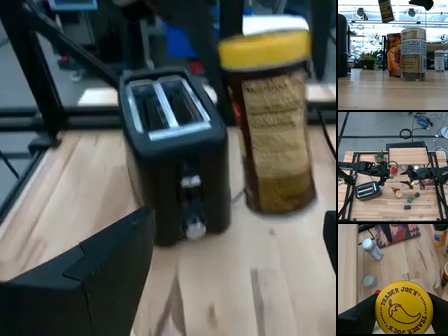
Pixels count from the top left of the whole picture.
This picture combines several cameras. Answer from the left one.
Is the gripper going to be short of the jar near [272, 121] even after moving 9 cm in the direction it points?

no

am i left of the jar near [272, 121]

yes

